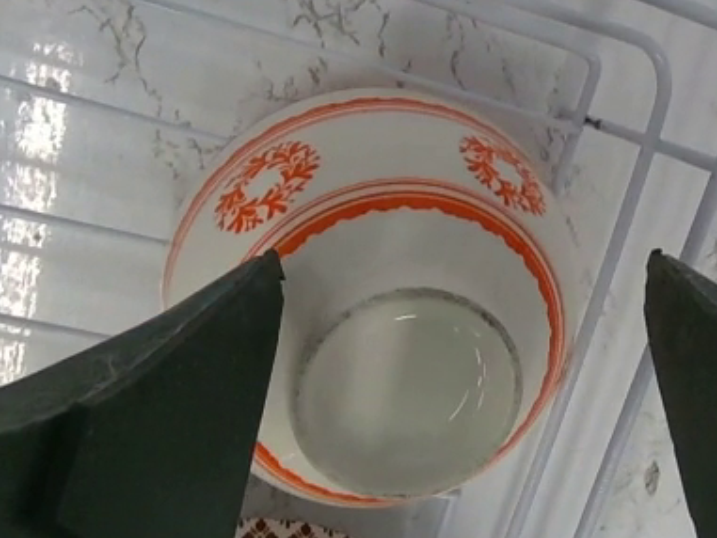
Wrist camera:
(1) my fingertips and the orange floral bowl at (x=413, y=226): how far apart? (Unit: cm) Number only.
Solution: 1.4
